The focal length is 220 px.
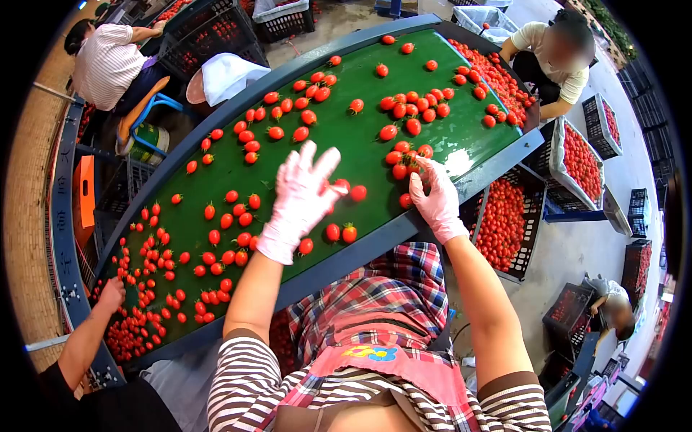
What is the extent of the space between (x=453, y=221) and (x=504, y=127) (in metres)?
0.319

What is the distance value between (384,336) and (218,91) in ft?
3.272

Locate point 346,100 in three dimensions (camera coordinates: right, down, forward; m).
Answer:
(0.005, -0.276, 0.438)

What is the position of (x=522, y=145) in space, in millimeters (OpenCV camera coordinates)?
(422, -189, 372)

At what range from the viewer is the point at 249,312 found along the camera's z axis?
0.985ft

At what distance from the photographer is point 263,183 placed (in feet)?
1.461

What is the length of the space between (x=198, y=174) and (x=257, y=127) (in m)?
0.190

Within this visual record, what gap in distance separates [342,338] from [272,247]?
0.201 m

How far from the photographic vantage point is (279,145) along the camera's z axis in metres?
0.447

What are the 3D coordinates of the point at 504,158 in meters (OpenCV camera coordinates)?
(0.360, -0.150, 0.383)

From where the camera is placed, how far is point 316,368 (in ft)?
0.751

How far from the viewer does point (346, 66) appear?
1.415 feet

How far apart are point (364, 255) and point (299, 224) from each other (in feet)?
0.434

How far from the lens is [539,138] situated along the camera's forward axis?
0.358 meters

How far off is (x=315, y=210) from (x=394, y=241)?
0.151m

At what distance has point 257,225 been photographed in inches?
17.43

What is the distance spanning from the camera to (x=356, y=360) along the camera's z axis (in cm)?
22.1

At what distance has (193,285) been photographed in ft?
1.495
